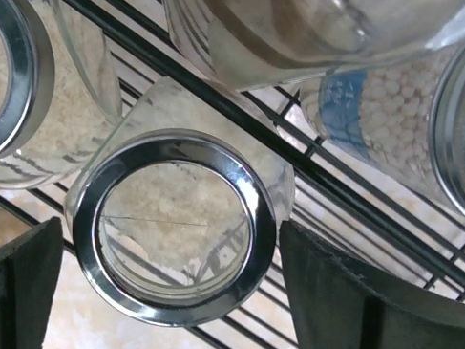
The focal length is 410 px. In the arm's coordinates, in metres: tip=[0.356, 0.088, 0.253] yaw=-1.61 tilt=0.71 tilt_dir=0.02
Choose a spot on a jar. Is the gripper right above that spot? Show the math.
Jar: pixel (179, 196)
Where the gripper would land: (170, 227)
Error right in the picture ≈ 0.003 m
Error up in the picture ≈ 0.013 m
Picture right, in the arm's axes = (cos(yaw), sin(yaw)) = (cos(-1.61), sin(-1.61)) = (-0.039, -0.999)
Picture up, in the arm's axes = (-sin(yaw), cos(yaw)) = (0.999, -0.039)
Move = error right × picture right + error up × picture up = 0.003 × (-0.039, -0.999) + 0.013 × (0.999, -0.039) = (0.013, -0.004) m
Goal = tip + move = (0.356, 0.088) + (0.013, -0.004) = (0.369, 0.084) m
Distance to move = √(0.013² + (-0.004)²) = 0.014 m
Lined up (within 0.02 m)? 0.014 < 0.02, so yes
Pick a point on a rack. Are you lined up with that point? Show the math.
Rack: pixel (379, 222)
Where the gripper would land: (170, 227)
Error right in the picture ≈ 0.069 m
Error up in the picture ≈ 0.006 m
Picture right, in the arm's axes = (cos(yaw), sin(yaw)) = (cos(-1.61), sin(-1.61)) = (-0.039, -0.999)
Picture up, in the arm's axes = (-sin(yaw), cos(yaw)) = (0.999, -0.039)
Move = error right × picture right + error up × picture up = 0.069 × (-0.039, -0.999) + 0.006 × (0.999, -0.039) = (0.003, -0.069) m
Goal = tip + move = (0.356, 0.088) + (0.003, -0.069) = (0.359, 0.019) m
Distance to move = √(0.003² + (-0.069)²) = 0.069 m
Lined up (within 0.02 m)? 0.069 ≥ 0.02, so no
